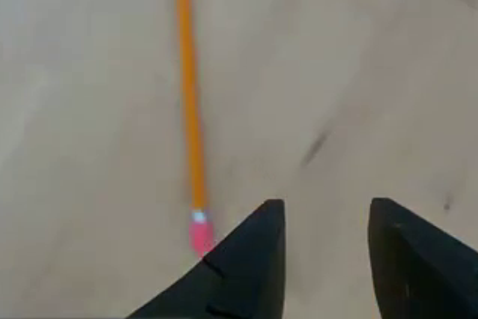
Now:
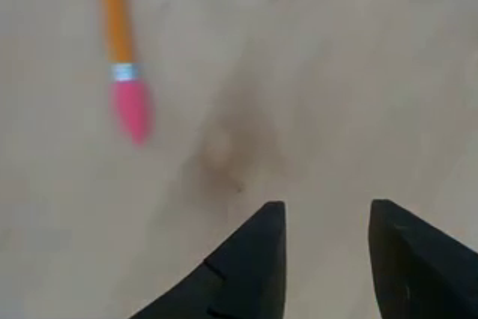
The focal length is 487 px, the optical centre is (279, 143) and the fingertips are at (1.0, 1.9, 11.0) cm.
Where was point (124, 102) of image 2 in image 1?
[198, 239]
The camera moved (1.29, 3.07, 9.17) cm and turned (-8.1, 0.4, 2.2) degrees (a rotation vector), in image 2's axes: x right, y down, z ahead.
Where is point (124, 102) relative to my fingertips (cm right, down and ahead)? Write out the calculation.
Match in image 1: (198, 239)
Lens distortion: small
Corrected for the turn = (198, 239) rotated by (8.1, -0.4, -2.2) degrees = (198, 172)
Disparity in x = 198 − 124 = 74 px
Pixels from centre = 198 − 279 = -81 px
Depth = (focal length × move right − pixels from centre × move ahead) / disparity = (487 × 1.29 − (-81) × 9.17) / 74 = (628.23 − (-742.77)) / 74 = 1371 / 74 = 18.5 cm
Right of the camera = (x − centre x) × depth / focal length = (124 − 279) × 18.5 / 487 = -5.9 cm
Down from the camera = (y − centre y) × depth / focal length = (102 − 143) × 18.5 / 487 = -1.6 cm
Offset = (right, down, depth) − fingertips = (-5.9, -1.6, 18.5) − (1.0, 1.9, 11.0) = (-6.9, -3.5, 7.5) cm
Between the fingers? no
